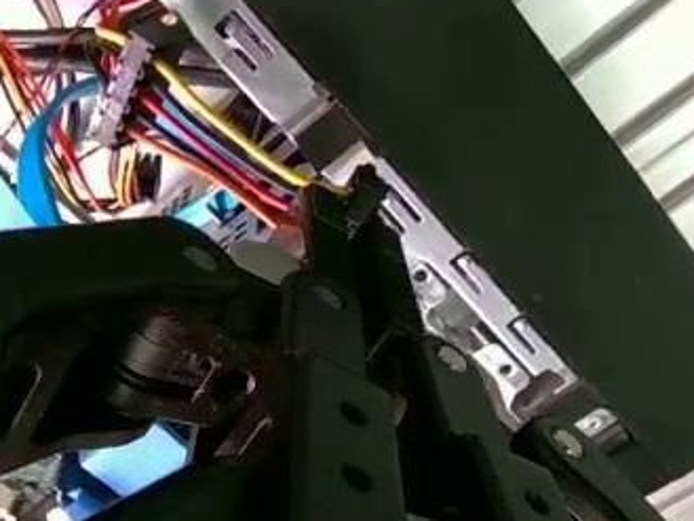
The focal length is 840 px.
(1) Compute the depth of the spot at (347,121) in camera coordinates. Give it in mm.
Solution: around 171 mm
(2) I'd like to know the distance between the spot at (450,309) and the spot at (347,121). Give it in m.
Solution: around 0.063 m
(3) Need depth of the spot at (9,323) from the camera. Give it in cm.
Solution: around 8.2 cm
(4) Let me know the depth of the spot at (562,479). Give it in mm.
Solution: around 116 mm
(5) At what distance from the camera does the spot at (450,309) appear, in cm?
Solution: around 21.1 cm
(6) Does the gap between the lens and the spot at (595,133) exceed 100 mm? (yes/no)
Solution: yes
